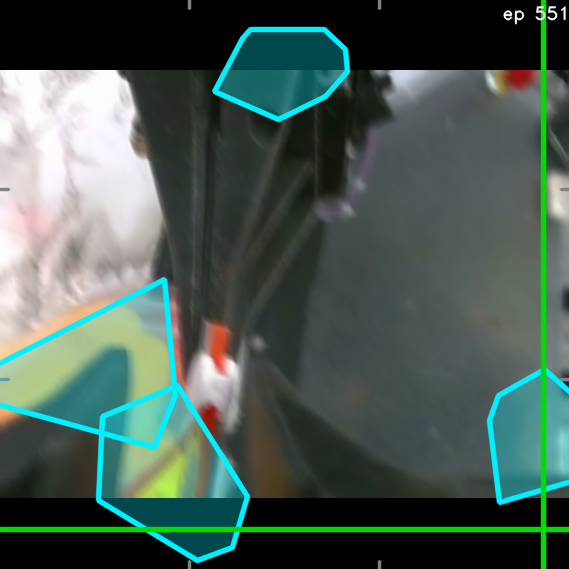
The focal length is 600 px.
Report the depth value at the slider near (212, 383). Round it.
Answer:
about 17 centimetres
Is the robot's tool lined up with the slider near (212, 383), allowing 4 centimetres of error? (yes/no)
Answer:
yes
